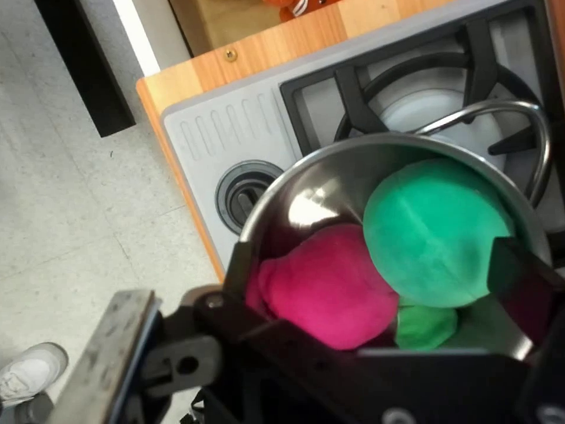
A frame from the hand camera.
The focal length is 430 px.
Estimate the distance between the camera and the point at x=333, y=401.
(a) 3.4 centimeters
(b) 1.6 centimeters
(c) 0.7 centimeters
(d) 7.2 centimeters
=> d
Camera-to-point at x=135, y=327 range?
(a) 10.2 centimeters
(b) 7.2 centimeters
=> a
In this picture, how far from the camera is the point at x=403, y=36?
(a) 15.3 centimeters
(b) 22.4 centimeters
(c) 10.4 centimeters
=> b
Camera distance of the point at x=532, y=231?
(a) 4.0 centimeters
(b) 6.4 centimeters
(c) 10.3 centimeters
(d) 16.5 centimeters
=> d
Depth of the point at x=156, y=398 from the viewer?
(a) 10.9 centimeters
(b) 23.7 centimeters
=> a
